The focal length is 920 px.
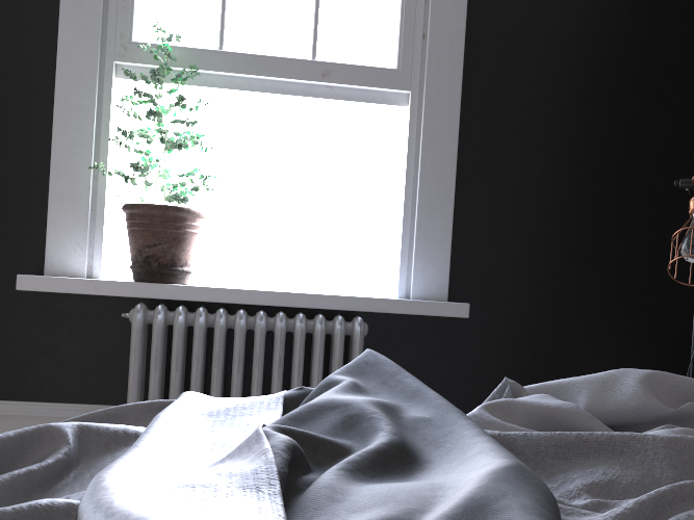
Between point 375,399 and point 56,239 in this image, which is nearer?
point 375,399

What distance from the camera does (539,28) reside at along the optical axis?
181 inches

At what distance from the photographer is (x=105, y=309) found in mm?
4392

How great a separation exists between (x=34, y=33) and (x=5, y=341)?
142 cm

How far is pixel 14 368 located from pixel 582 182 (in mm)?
2866

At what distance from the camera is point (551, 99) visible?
4.60 meters

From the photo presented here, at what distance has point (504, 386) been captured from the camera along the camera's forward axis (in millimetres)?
1876

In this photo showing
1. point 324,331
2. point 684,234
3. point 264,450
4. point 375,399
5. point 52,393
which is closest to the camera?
point 264,450

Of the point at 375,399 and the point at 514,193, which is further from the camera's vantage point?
the point at 514,193

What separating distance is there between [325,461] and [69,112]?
3383 mm

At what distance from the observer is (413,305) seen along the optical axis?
13.8 feet

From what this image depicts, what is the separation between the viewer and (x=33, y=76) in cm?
439

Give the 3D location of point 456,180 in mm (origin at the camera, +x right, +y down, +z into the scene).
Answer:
(540, -392, 4549)

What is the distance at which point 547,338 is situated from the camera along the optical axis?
15.0ft

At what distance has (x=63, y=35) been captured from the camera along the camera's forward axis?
4273mm

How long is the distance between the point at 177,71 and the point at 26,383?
1.60 metres

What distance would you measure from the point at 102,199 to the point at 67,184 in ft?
0.53

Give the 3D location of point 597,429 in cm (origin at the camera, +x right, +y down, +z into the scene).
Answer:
(46, 31, 163)

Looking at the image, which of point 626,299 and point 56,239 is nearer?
point 56,239

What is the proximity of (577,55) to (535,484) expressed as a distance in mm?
3966

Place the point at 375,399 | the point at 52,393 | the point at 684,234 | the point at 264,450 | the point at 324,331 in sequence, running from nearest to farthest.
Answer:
the point at 264,450
the point at 375,399
the point at 324,331
the point at 52,393
the point at 684,234

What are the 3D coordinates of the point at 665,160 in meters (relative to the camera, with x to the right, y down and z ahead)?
(1.63, -0.51, 4.64)

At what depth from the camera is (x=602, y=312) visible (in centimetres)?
459
